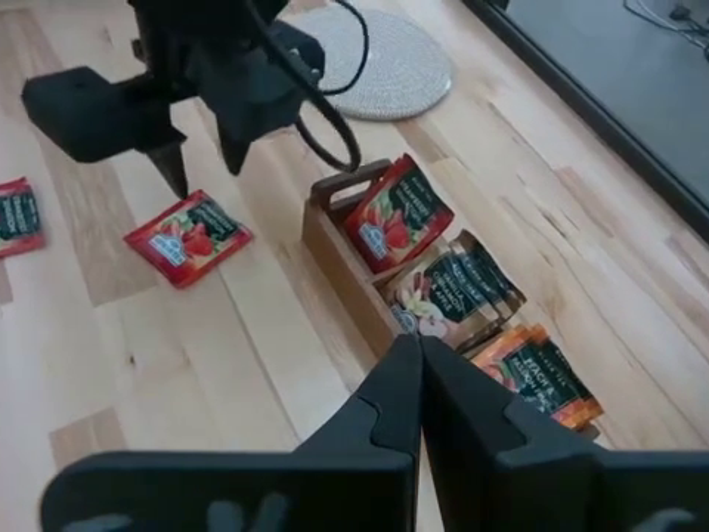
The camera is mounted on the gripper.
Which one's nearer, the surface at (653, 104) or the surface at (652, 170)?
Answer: the surface at (652, 170)
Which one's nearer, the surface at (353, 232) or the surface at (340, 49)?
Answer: the surface at (353, 232)
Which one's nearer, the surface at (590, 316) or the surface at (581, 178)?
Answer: the surface at (590, 316)
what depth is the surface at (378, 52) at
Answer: 54.4 centimeters
